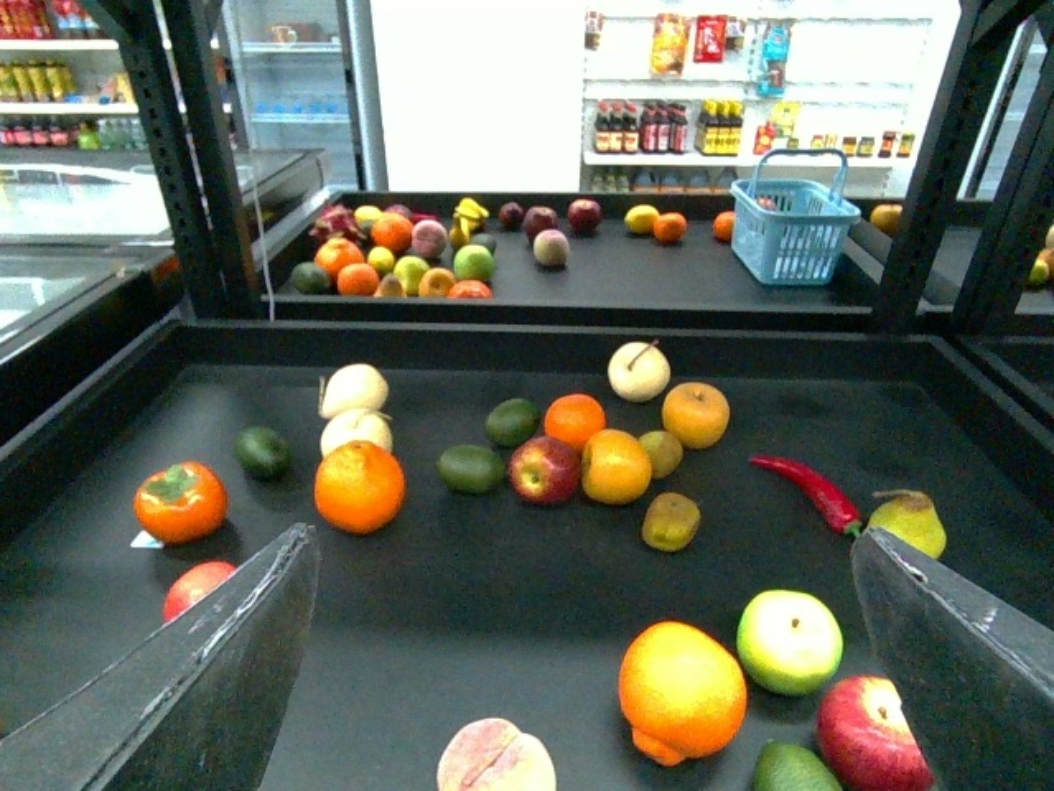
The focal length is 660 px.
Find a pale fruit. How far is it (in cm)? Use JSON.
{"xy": [638, 369], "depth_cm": 93.0}
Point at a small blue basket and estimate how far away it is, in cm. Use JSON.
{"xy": [792, 221], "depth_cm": 129.9}
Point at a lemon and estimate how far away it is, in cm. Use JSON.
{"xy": [643, 218], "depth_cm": 165.2}
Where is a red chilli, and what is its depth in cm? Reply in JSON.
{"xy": [844, 518], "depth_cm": 71.4}
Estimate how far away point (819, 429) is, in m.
0.90
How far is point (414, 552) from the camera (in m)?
0.69
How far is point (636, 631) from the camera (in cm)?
60.9
